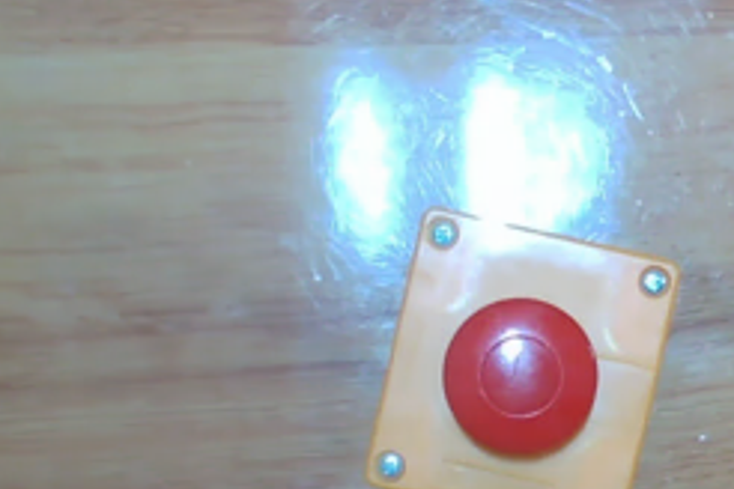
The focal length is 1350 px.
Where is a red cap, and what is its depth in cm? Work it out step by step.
Position in the image: (520, 362)
Edge pixels: (520, 299), (520, 454)
Span in the image = 454 - 299 = 155 px
Actual span ≈ 3.9 cm
Distance = focal length · actual span / span in the image = 1350 · 3.9 / 155 = 34.0 cm
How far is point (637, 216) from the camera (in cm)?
42.2
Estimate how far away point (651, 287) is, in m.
0.36
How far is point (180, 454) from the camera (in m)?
0.42
